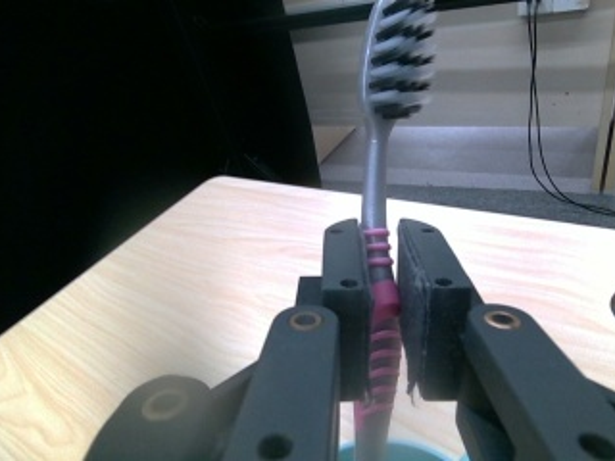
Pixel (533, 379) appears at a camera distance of 5.5 centimeters.
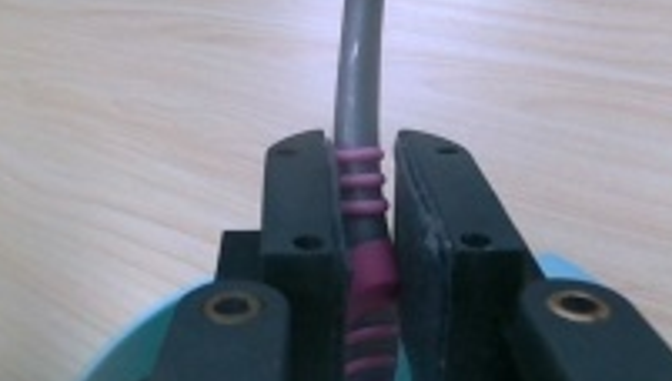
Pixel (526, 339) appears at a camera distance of 7.2 centimeters.
